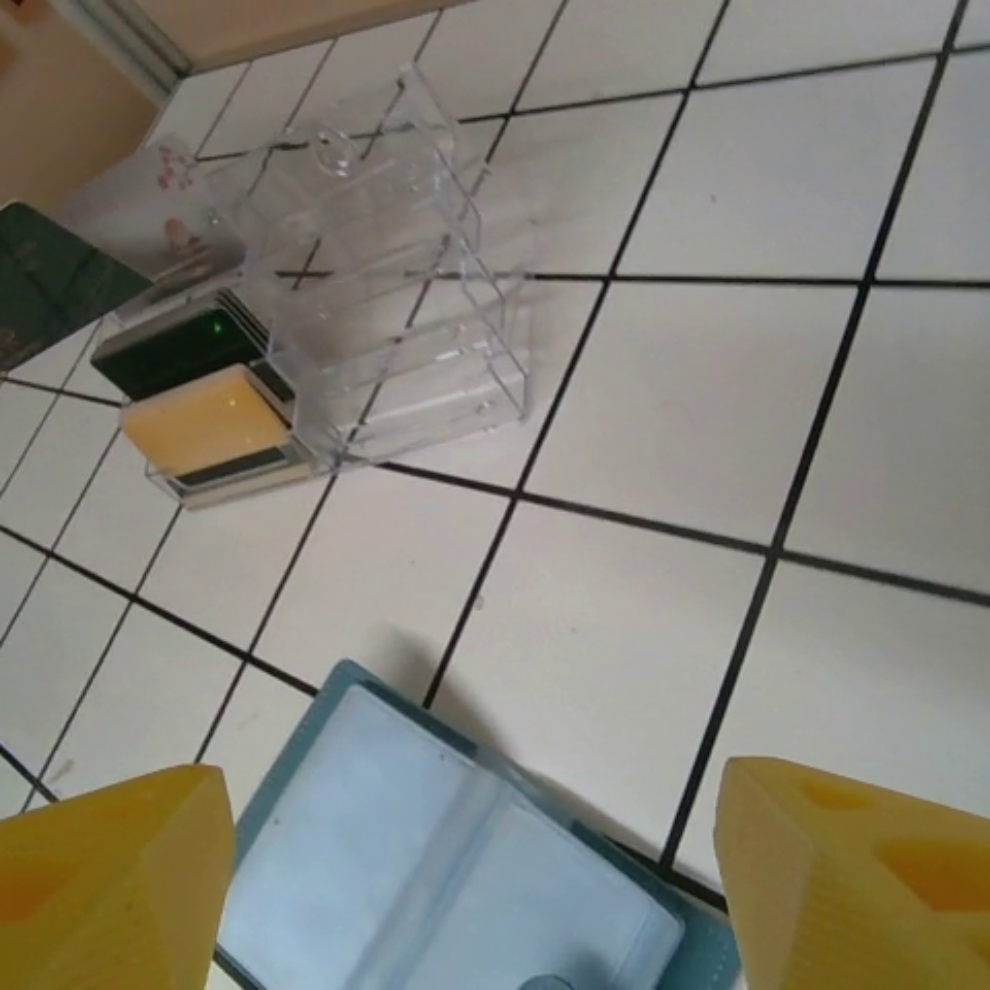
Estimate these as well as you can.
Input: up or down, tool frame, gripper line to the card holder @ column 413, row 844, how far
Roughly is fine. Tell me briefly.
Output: 14 cm down in the wrist view.
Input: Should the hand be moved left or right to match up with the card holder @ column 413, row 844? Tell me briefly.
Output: My answer: left.
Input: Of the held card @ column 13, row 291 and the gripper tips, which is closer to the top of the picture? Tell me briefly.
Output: The held card @ column 13, row 291 is closer to the top edge than the gripper tips.
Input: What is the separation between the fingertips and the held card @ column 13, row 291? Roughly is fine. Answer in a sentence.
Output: The fingertips are 27 cm from the held card @ column 13, row 291.
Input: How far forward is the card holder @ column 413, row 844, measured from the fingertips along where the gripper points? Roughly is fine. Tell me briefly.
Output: 12 cm ahead.
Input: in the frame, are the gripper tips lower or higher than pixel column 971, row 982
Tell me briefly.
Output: In the frame, the gripper tips appear higher than pixel column 971, row 982.
